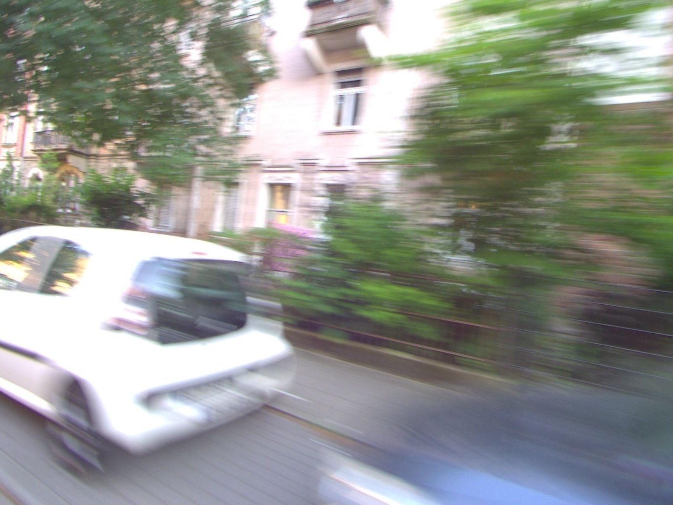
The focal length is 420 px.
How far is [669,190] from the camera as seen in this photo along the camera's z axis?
4588 mm

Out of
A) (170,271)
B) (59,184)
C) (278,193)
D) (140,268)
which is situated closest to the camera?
(140,268)

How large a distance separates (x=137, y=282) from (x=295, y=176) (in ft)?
37.2

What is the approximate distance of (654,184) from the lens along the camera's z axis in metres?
4.87

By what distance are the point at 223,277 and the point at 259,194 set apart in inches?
454

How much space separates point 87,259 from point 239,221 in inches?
471

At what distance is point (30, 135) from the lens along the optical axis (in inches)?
933

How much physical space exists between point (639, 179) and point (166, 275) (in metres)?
5.16

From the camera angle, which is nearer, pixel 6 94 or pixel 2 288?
pixel 2 288

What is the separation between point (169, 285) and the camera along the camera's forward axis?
2.80 metres

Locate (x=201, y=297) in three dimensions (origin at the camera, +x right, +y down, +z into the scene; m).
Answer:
(-1.23, 0.39, 3.74)

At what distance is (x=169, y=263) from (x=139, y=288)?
294 mm

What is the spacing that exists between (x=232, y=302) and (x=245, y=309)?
0.53 ft

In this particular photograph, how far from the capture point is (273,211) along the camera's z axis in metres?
14.3

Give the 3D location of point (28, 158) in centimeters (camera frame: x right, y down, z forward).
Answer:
(-1752, -512, 2346)

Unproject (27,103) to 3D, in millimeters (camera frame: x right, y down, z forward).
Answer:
(-5009, -2315, 6701)

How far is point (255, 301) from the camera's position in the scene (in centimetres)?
345

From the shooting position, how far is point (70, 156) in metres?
19.6

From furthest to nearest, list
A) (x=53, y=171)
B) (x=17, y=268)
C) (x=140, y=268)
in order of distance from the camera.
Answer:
(x=53, y=171)
(x=17, y=268)
(x=140, y=268)

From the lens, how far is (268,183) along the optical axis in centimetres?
1427

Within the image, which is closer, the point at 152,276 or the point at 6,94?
the point at 152,276

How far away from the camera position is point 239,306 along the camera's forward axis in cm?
339

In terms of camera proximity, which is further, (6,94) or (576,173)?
(6,94)
